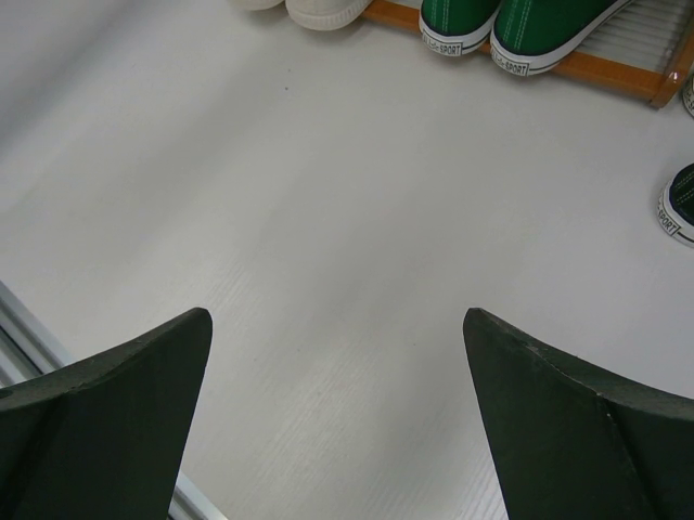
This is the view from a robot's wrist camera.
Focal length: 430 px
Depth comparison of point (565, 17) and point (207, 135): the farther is point (207, 135).
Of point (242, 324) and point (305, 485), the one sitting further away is point (242, 324).
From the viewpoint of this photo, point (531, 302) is 325mm away.
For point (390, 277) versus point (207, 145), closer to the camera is point (390, 277).
